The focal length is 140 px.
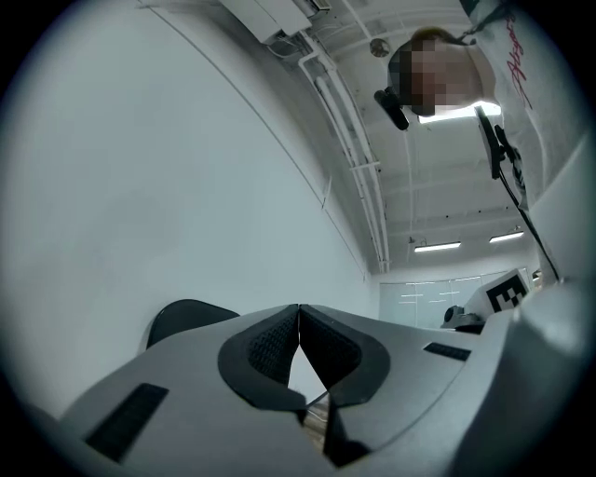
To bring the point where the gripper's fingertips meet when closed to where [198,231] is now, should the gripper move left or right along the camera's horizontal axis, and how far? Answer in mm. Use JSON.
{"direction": "left", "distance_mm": 400}

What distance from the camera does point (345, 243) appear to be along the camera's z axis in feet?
6.79

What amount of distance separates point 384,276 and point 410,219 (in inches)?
73.79

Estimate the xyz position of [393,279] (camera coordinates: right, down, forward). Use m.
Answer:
(2.913, 1.280, 3.699)

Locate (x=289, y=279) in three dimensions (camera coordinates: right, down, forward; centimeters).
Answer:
(-5.6, 28.2, 91.7)

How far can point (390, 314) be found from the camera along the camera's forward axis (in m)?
3.26

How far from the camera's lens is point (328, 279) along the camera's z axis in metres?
1.43

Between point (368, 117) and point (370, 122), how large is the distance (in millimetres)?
78

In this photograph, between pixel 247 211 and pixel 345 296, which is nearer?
pixel 247 211

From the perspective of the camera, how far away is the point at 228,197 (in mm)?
617

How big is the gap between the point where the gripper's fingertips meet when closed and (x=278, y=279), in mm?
770

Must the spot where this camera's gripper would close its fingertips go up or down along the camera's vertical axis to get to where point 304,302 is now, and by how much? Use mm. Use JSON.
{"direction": "down", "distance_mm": 445}

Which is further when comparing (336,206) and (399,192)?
(399,192)

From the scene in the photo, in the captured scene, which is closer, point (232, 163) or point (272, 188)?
point (232, 163)

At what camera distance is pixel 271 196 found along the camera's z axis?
0.86 metres

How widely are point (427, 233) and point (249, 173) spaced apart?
14.946 feet

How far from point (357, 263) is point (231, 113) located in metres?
2.81

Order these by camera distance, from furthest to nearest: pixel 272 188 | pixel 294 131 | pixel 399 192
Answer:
1. pixel 399 192
2. pixel 294 131
3. pixel 272 188

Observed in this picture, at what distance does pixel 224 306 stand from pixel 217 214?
0.41 m

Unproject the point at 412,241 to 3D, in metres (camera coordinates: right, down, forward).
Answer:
(2.576, 0.087, 2.655)

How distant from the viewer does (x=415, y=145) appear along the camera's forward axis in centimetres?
173.4

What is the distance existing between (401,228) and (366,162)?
2900 millimetres

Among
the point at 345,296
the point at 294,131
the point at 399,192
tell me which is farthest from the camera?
the point at 399,192

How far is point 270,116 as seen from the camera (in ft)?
3.06

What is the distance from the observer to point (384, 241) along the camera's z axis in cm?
267.0

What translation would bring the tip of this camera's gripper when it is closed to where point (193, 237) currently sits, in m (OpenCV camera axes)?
(-0.411, -0.056, 0.363)

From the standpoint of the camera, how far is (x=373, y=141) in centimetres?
195.0
